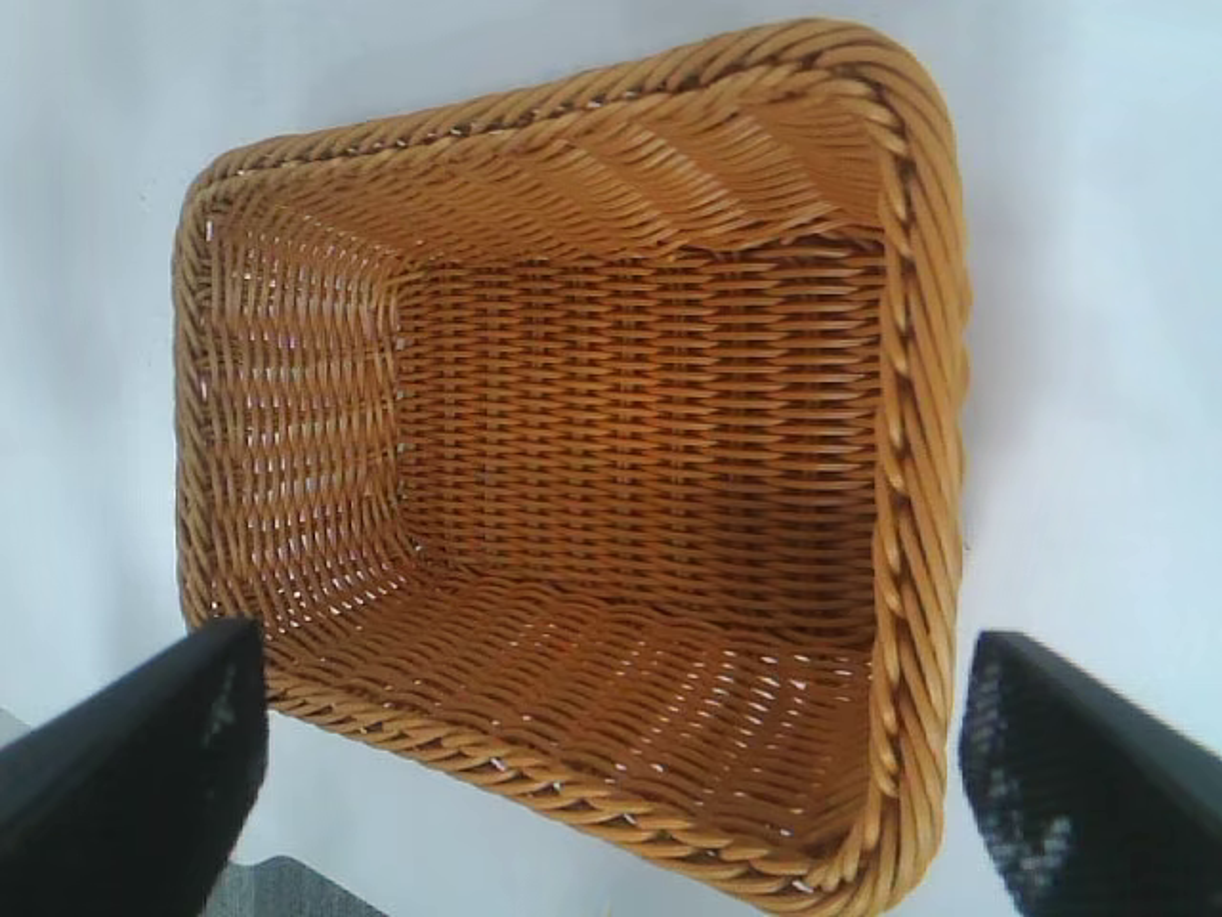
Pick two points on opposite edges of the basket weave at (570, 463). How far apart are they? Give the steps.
Real span ≈ 18.9 cm
Edges: (570, 79), (570, 822)
Span in pixels = 822 - 79 = 743 px
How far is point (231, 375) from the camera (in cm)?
35.7
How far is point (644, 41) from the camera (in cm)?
32.4
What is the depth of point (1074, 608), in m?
0.27
